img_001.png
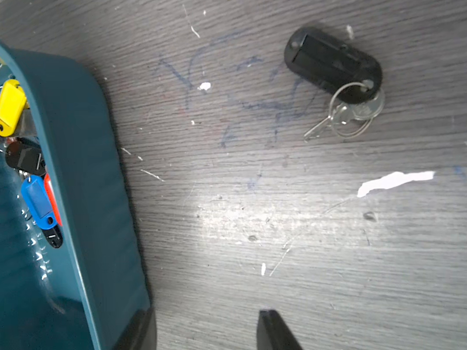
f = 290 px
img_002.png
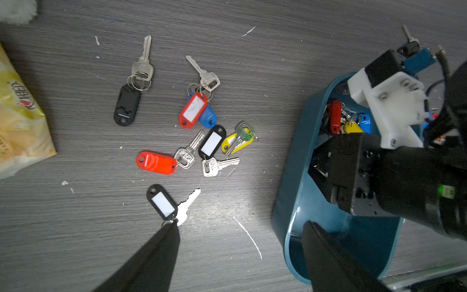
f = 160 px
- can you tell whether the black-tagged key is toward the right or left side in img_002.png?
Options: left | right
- left
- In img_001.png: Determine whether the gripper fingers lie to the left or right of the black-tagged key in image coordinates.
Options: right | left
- left
